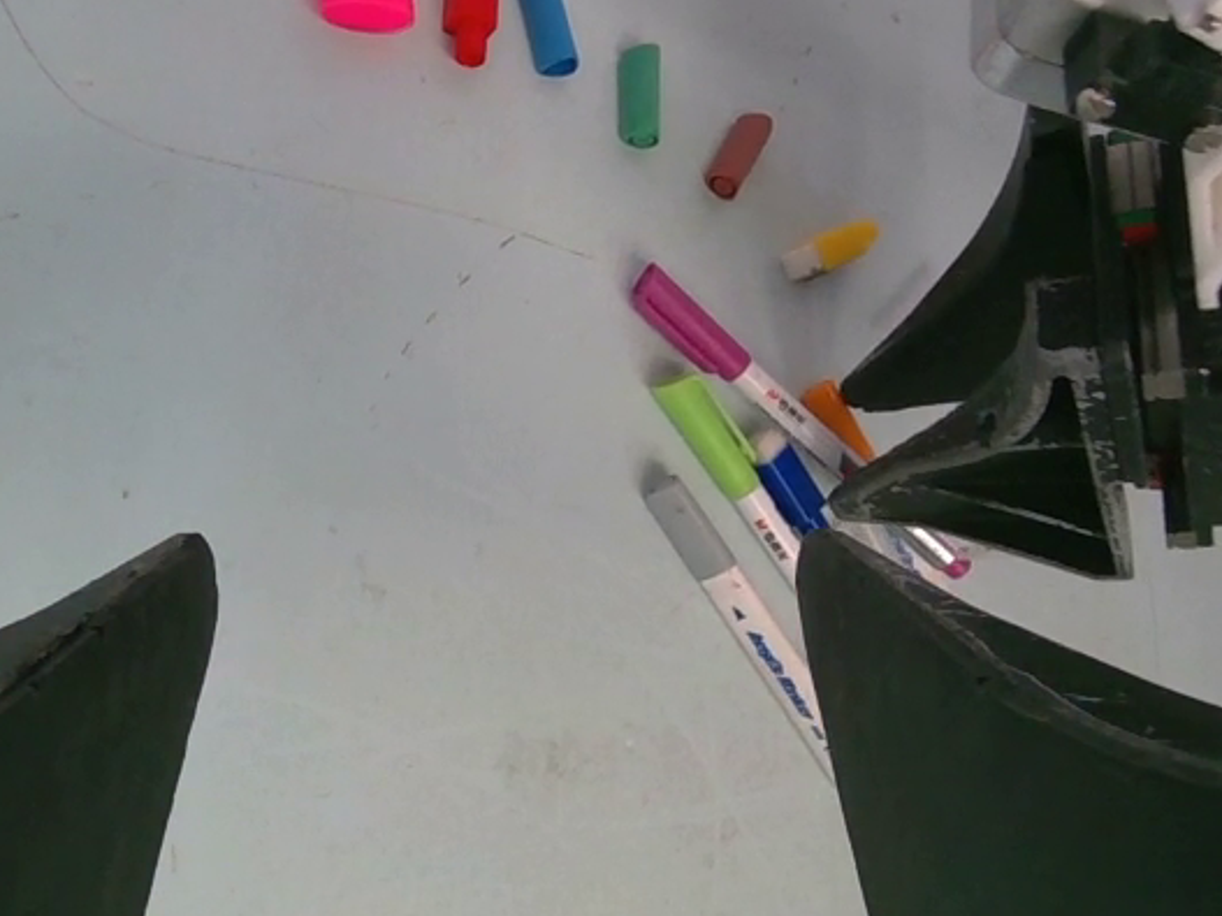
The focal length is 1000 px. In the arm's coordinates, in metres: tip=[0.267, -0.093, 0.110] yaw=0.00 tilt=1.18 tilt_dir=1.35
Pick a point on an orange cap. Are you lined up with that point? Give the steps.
Orange cap: pixel (826, 406)
Where the gripper would land if lowered vertically: (308, 603)
Error right in the picture ≈ 0.166 m
Error up in the picture ≈ 0.069 m
Picture right, in the arm's axes = (cos(yaw), sin(yaw)) = (cos(0.00), sin(0.00)) = (1.000, 0.000)
Picture up, in the arm's axes = (-sin(yaw), cos(yaw)) = (0.000, 1.000)
Move = error right · picture right + error up · picture up = 0.166 · (1.000, 0.000) + 0.069 · (0.000, 1.000) = (0.166, 0.069) m
New position = tip + move = (0.267, -0.093) + (0.166, 0.069) = (0.433, -0.024) m
Length of the move = √(0.166² + 0.069²) = 0.180 m
Lined up (within 0.02 m)? 0.180 ≥ 0.02, so no
